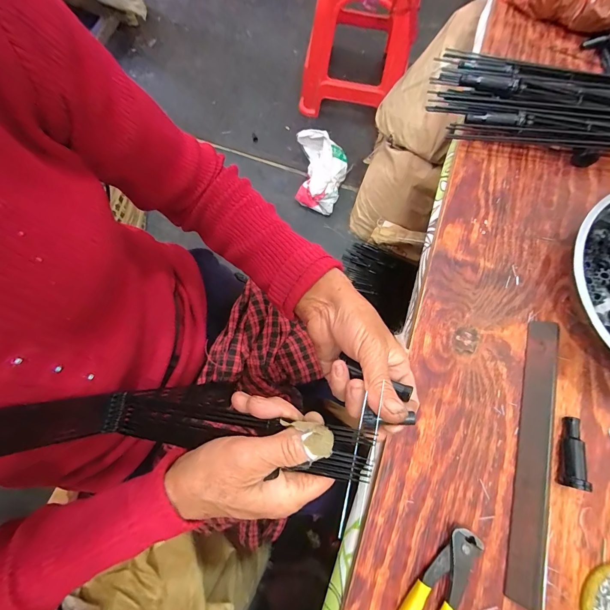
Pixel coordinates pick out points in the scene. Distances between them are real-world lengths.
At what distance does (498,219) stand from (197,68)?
62.29 inches

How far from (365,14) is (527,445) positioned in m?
1.67

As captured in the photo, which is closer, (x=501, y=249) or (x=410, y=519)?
(x=410, y=519)

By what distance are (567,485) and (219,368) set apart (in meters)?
0.40

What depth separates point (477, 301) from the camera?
1.233ft

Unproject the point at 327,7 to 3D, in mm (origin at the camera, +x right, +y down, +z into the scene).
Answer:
(73, -946, 1033)

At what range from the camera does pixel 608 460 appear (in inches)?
13.09

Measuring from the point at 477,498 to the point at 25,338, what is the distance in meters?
0.40

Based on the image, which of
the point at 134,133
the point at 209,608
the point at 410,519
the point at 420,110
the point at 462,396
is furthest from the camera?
the point at 420,110

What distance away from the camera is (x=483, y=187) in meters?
0.42

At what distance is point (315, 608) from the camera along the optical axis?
0.87 meters

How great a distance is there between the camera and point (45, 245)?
0.636ft

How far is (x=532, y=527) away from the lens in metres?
0.31

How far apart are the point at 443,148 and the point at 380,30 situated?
95.8 cm

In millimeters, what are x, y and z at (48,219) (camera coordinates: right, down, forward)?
(-154, -51, 195)

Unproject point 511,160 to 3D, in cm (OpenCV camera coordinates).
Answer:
(27.3, -19.1, 42.9)

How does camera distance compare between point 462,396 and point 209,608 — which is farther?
point 209,608

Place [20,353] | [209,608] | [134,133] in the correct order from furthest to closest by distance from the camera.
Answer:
1. [209,608]
2. [134,133]
3. [20,353]

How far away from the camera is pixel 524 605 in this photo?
289 millimetres

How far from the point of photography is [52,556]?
0.766 ft

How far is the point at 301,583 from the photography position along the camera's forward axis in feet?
2.99

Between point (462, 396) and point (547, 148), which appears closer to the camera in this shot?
point (462, 396)

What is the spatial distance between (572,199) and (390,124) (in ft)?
2.18
